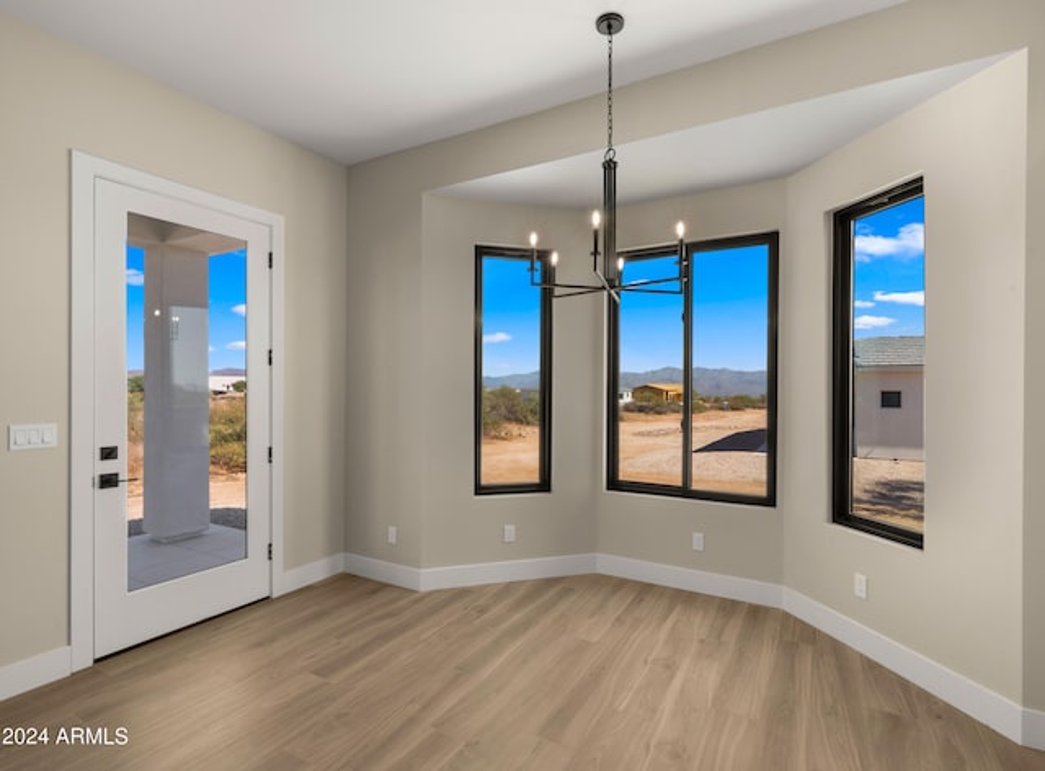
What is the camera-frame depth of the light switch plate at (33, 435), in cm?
256.4
